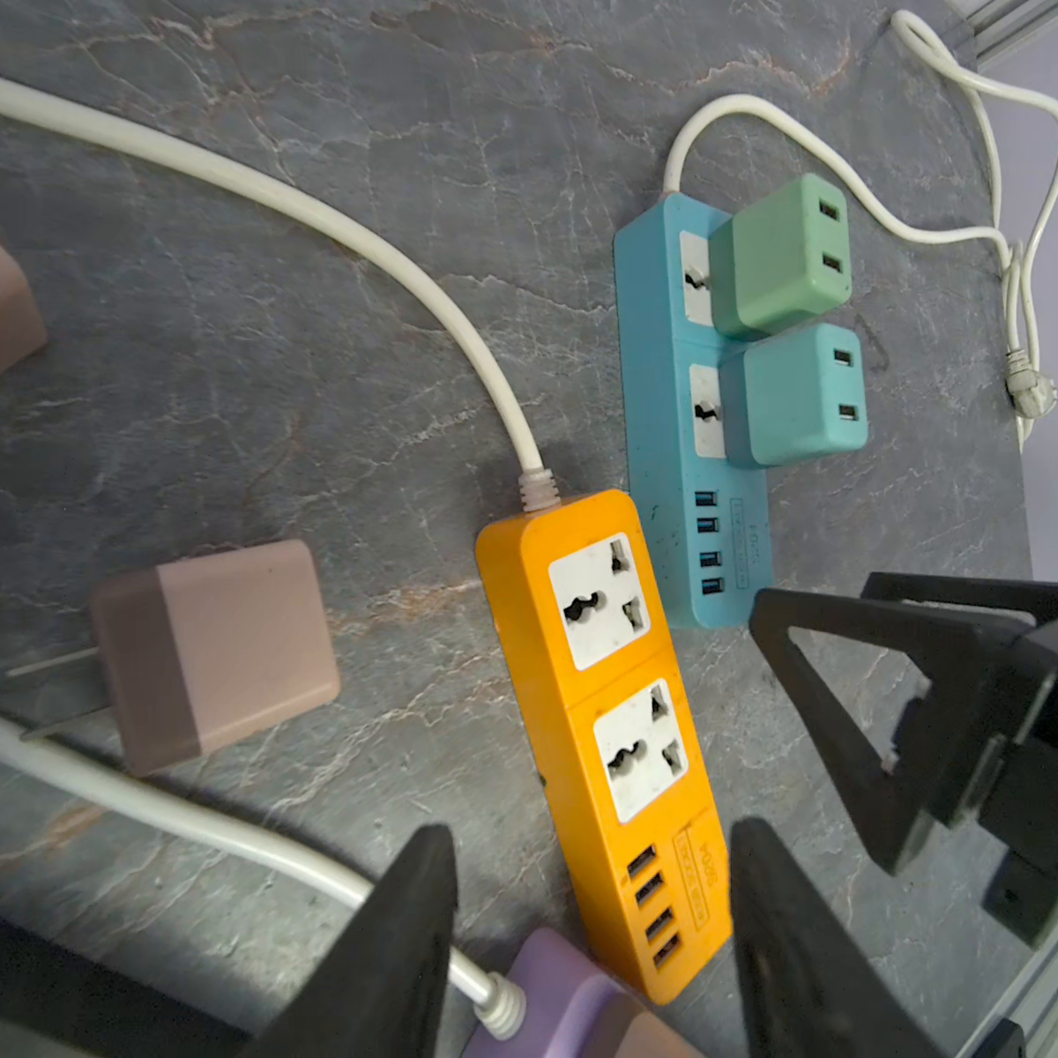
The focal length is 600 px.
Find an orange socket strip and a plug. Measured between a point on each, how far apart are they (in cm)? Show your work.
Orange socket strip: pixel (562, 563), depth ~ 18.6 cm
Plug: pixel (779, 248), depth ~ 21.0 cm
Offset across the image ~ 12.7 cm
Depth offset = 21.0 - 18.6 = 2.4 cm
Distance = sqrt(offset across the image**2 + depth offset**2) = sqrt(12.7**2 + 2.4**2) = 12.9 cm
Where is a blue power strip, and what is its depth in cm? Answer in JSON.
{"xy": [697, 497], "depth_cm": 22.8}
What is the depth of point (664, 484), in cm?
22.9
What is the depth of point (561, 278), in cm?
23.4
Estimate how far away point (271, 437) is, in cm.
17.0
